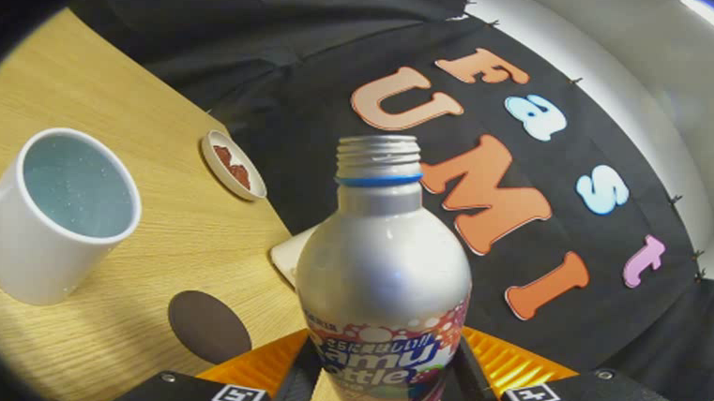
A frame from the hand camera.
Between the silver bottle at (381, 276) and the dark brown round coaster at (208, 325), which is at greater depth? dark brown round coaster
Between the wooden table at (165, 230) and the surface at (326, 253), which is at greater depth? wooden table at (165, 230)
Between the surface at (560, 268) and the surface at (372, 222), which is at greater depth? surface at (560, 268)
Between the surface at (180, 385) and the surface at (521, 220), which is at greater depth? surface at (521, 220)
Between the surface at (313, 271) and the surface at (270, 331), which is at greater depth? surface at (270, 331)
